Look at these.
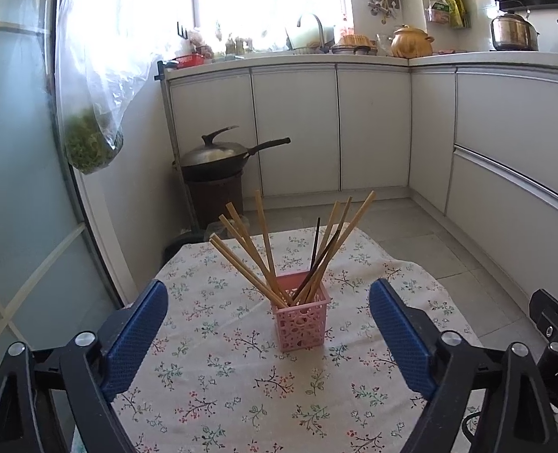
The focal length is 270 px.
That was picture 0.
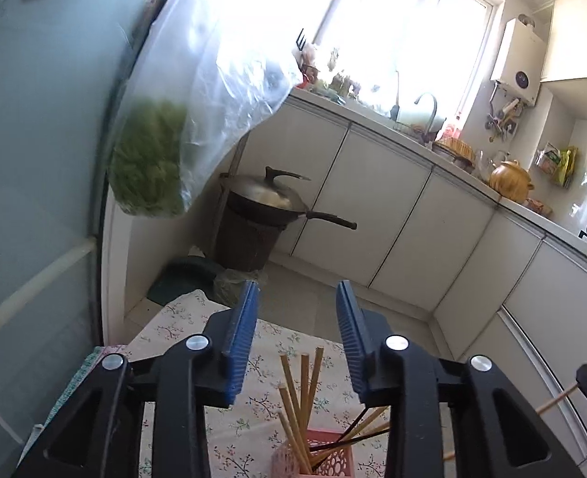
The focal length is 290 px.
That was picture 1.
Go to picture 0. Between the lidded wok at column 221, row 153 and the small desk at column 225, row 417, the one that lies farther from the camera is the lidded wok.
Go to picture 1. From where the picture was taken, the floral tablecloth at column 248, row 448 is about 33.3 cm away.
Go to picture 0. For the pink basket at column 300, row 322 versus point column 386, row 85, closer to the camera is the pink basket at column 300, row 322.
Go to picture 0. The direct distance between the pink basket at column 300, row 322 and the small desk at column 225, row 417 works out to 17.1 cm.
